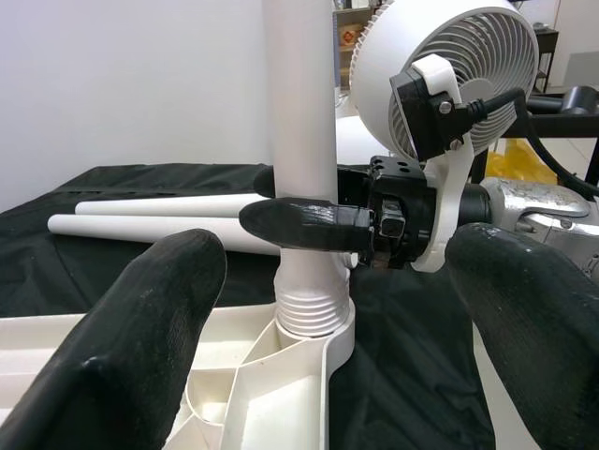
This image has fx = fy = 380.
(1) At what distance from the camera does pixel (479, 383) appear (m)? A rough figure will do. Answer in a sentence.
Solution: I'd say 0.25 meters.
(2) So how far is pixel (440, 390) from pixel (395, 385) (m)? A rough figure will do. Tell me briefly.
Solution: 0.03 meters or so.
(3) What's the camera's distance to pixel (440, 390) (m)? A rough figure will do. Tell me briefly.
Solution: Approximately 0.24 meters.
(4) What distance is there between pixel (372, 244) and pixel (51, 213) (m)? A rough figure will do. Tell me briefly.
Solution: About 0.52 meters, straight-line.
